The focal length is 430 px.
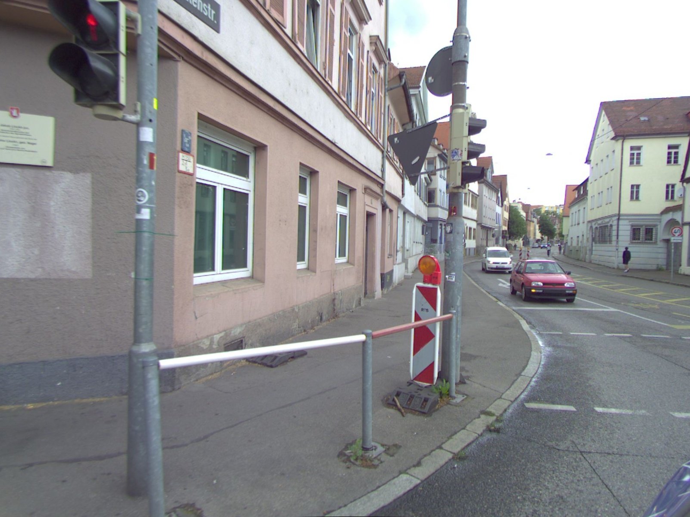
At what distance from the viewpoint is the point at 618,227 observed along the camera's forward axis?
36.3 metres

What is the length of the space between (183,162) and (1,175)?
144 centimetres

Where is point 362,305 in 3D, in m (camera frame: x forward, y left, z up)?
(11.46, -0.48, -1.21)

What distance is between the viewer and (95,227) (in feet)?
12.8

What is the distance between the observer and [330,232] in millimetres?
8814

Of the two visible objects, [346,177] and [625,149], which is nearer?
[346,177]

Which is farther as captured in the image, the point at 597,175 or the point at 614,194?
the point at 597,175

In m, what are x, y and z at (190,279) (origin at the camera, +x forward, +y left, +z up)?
(4.85, 1.73, -0.23)

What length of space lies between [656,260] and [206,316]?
134 feet

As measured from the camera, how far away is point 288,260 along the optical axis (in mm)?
6852

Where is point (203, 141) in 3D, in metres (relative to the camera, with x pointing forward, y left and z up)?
(4.94, 1.63, 1.30)

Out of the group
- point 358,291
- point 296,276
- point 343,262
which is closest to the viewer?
point 296,276

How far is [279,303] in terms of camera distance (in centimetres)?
660

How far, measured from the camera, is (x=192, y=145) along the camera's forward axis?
440 centimetres

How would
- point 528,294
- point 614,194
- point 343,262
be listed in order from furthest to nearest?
point 614,194 → point 528,294 → point 343,262

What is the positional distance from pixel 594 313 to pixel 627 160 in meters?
31.0

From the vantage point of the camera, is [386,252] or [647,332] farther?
[386,252]

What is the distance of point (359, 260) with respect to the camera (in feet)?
36.7

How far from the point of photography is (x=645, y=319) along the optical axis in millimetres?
10416

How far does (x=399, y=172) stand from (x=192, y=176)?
13832 millimetres

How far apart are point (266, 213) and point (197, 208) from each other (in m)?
1.57

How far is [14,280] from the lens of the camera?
3661 millimetres

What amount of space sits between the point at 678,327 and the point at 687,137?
111 feet
